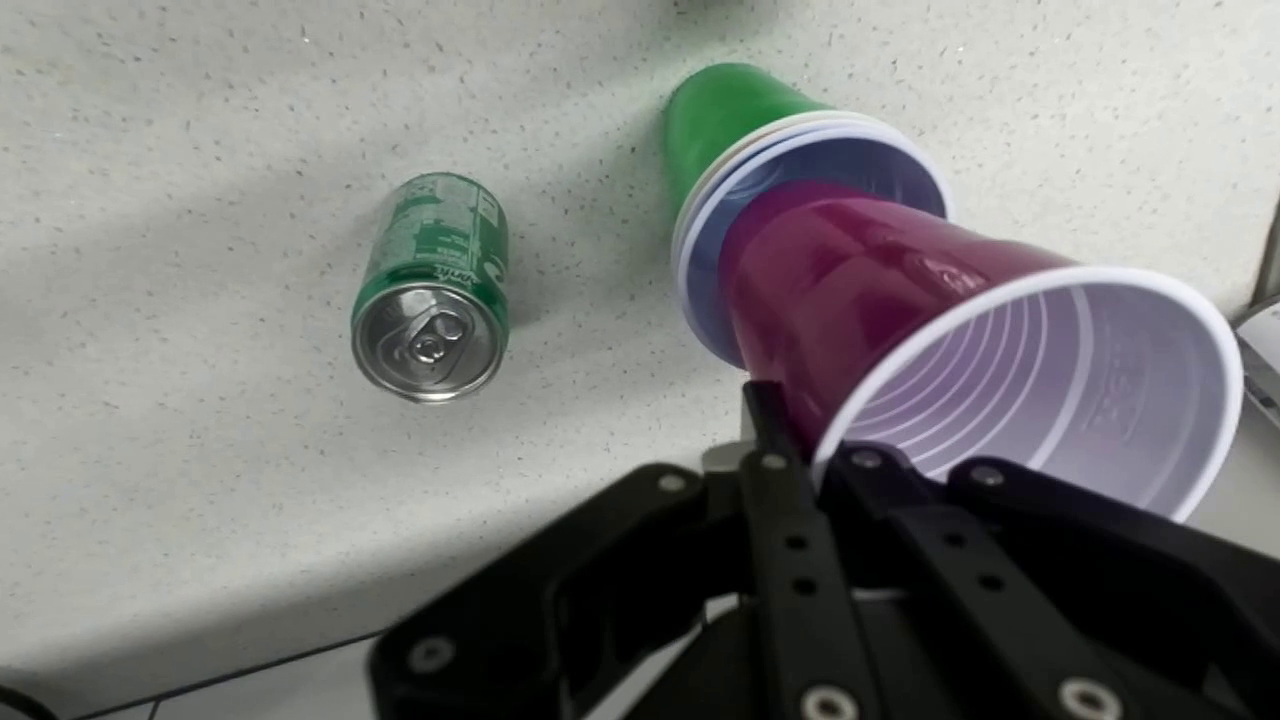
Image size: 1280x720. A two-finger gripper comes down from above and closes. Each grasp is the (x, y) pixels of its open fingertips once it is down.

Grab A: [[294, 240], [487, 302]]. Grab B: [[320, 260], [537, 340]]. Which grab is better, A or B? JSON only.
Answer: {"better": "B", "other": "finger_hits_object"}

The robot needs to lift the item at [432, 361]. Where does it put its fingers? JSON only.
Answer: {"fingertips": [[331, 282], [534, 320]]}

